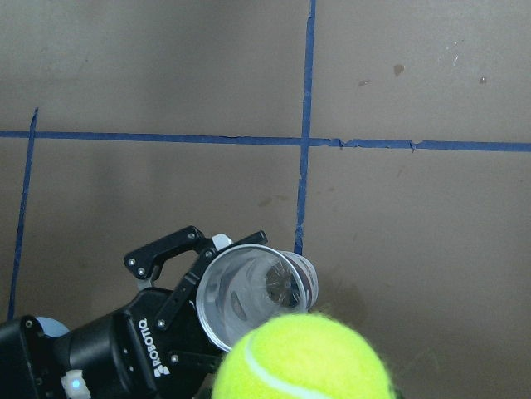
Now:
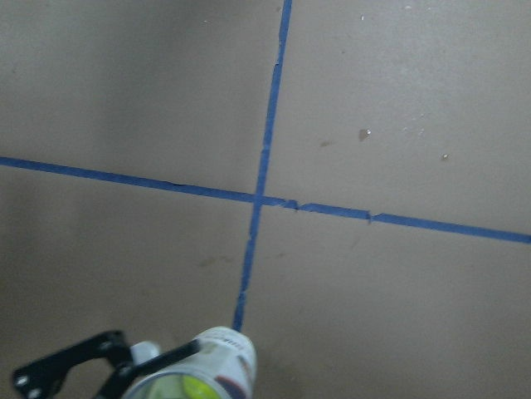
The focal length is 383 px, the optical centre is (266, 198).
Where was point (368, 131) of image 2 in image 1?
[403, 66]
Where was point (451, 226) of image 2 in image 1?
[494, 144]
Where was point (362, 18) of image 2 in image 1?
out of view
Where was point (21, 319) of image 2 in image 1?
[115, 265]
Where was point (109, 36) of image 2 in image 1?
[161, 16]
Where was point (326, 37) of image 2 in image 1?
out of view
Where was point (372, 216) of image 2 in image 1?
[414, 144]
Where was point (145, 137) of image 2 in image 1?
[200, 100]
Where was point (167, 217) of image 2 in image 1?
[226, 167]
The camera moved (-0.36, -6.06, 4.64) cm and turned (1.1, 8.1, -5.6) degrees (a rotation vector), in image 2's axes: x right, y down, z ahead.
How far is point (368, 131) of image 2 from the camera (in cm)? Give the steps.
Same point in image 1: (403, 66)
Lens distortion: small
Corrected for the turn = (403, 66) rotated by (-1.1, -8.1, 5.6) degrees = (355, 90)
Disparity in y = 90 − 131 = -41 px
Pixels from centre = 90 − 198 = -108 px
Depth = (focal length × move down − pixels from centre × move ahead) ÷ disparity = (383 × (-6.06) − (-108) × 4.64) ÷ (-41) = (-2320.98 − (-501.12)) ÷ (-41) = -1819.86 ÷ (-41) = 44.4 cm
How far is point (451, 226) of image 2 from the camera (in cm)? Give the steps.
Same point in image 1: (494, 144)
Lens distortion: small
Corrected for the turn = (494, 144) rotated by (-1.1, -8.1, 5.6) degrees = (429, 173)
Disparity in y = 173 − 226 = -53 px
Pixels from centre = 173 − 198 = -25 px
Depth = (focal length × move down − pixels from centre × move ahead) ÷ disparity = (383 × (-6.06) − (-25) × 4.64) ÷ (-53) = (-2320.98 − (-116)) ÷ (-53) = -2204.98 ÷ (-53) = 41.6 cm
